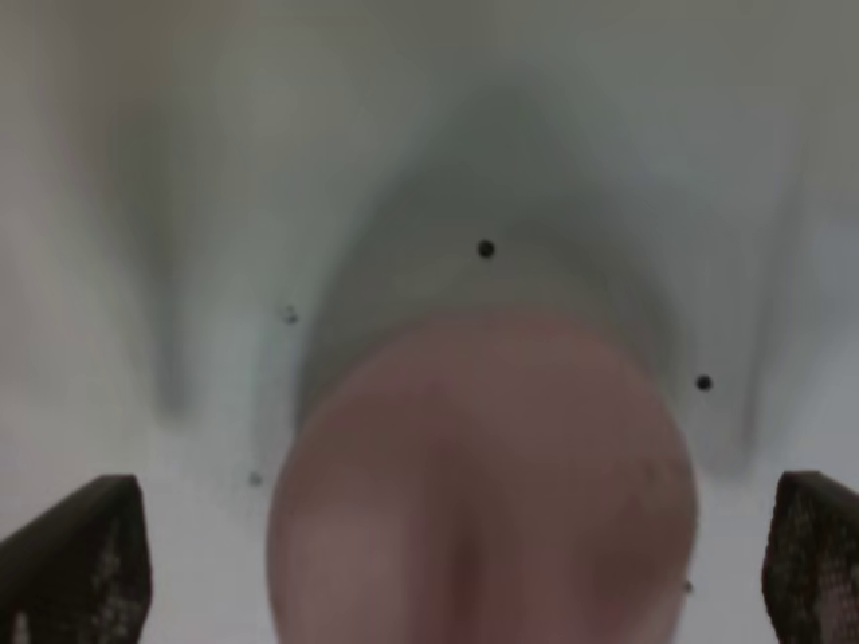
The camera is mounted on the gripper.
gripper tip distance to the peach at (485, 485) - 1.0 cm
